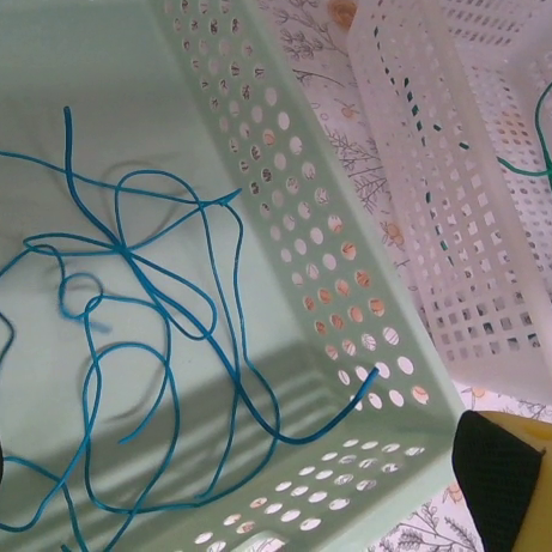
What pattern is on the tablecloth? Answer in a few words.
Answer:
flowers and leafy sprigs
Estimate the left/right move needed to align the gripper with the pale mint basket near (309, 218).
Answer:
right 0.045 m
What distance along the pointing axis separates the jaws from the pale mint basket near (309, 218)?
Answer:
~0.155 m
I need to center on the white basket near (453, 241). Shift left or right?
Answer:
right
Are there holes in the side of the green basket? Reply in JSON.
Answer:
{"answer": "yes"}
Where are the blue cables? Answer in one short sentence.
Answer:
The blue cables are in the pale green basket.
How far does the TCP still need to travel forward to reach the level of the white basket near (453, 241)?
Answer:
~0.176 m
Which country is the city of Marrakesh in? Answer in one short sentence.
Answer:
Marrakesh is in Morocco.
